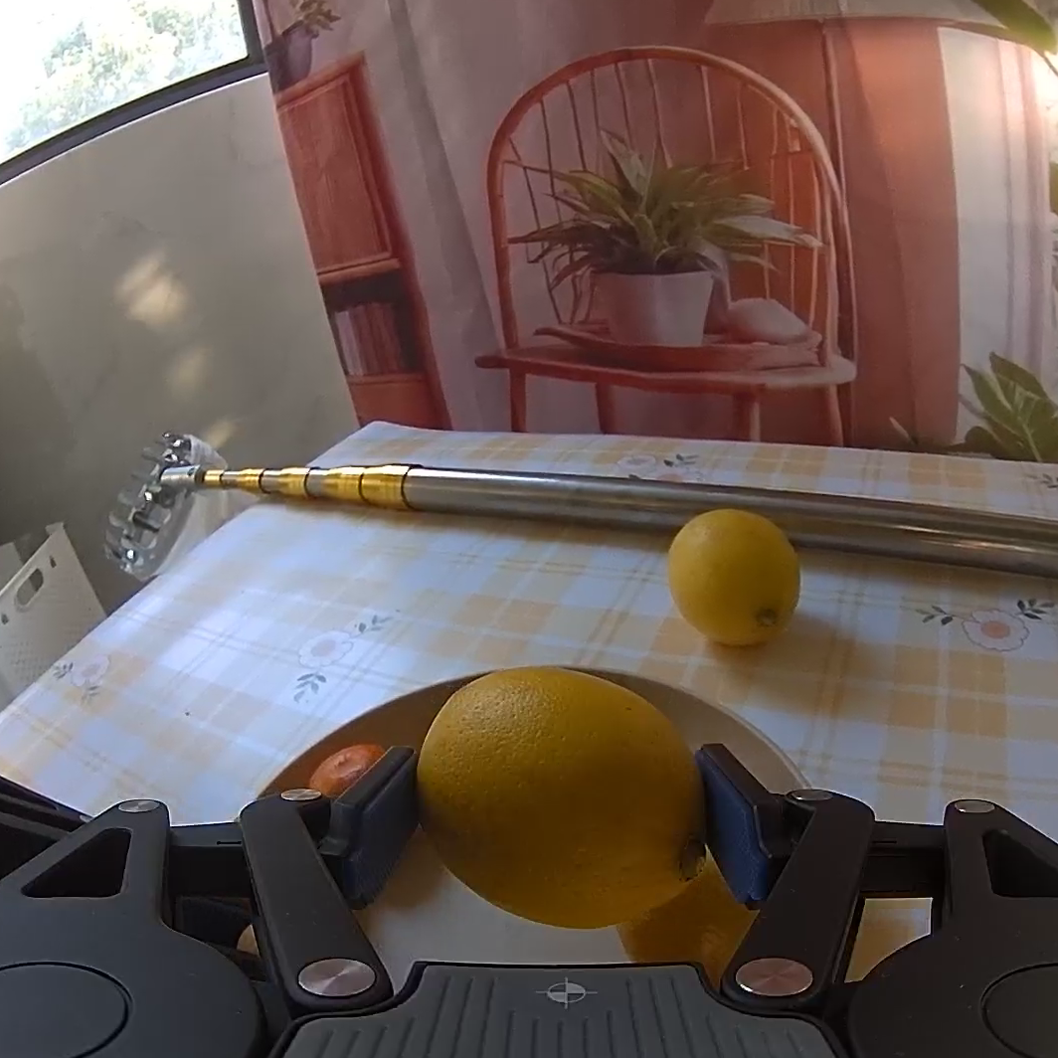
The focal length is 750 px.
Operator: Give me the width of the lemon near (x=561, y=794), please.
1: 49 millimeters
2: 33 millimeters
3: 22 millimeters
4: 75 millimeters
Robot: 1
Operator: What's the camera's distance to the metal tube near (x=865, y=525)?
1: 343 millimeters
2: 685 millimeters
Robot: 1
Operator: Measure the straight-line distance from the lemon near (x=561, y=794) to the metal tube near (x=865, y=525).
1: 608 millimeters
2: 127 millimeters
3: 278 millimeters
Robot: 3
